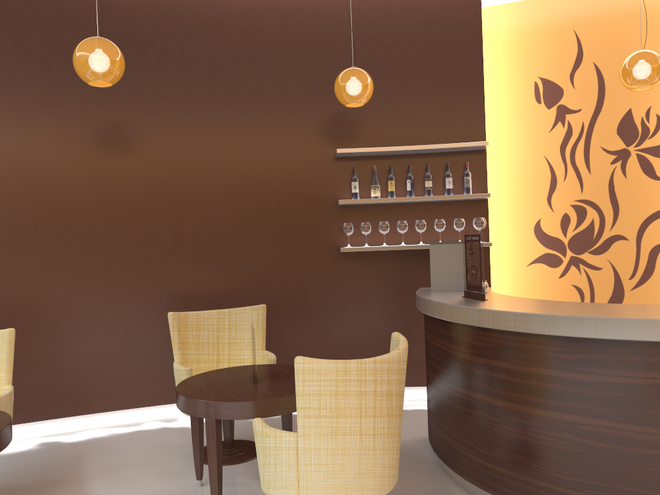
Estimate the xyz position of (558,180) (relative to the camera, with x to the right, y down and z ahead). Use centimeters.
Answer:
(226, -66, 564)

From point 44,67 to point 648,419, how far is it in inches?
191

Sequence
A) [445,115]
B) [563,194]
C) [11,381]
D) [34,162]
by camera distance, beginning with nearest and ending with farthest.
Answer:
[11,381]
[34,162]
[445,115]
[563,194]

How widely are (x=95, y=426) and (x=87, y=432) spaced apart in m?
0.14

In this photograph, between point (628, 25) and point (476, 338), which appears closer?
point (476, 338)

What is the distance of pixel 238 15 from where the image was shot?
5122 mm

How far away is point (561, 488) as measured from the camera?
2.77 m

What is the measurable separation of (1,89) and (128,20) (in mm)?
1171

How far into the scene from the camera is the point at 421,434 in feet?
14.1

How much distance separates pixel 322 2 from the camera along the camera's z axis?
17.1ft

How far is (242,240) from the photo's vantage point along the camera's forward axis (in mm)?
5150

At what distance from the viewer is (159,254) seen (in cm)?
498

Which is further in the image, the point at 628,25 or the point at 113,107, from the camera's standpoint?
the point at 628,25

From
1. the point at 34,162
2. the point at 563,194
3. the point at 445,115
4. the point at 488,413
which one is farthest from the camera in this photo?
the point at 563,194

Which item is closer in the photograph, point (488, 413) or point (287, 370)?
point (488, 413)

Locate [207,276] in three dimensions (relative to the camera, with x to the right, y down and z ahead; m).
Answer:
(-1.09, 0.26, 5.09)

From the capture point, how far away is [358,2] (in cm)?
522

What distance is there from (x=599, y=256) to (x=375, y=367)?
13.0 feet

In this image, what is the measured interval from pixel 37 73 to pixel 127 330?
2.24 meters

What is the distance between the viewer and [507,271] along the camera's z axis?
584 centimetres

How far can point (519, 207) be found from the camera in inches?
228

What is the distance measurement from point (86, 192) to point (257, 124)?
1572mm

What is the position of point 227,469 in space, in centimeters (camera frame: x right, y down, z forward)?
(-68, 147, 378)
